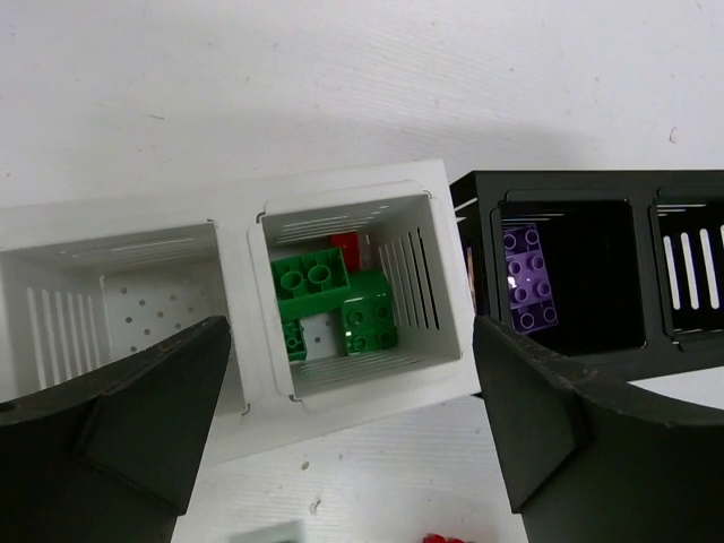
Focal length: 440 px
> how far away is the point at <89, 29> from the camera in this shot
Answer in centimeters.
28.8 centimeters
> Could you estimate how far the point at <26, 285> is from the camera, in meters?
0.168 meters
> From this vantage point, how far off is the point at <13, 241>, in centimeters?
15.4 centimeters
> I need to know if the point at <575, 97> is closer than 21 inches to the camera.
Yep
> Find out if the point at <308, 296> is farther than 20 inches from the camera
Nope
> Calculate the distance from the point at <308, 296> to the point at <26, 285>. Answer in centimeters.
12.9 centimeters
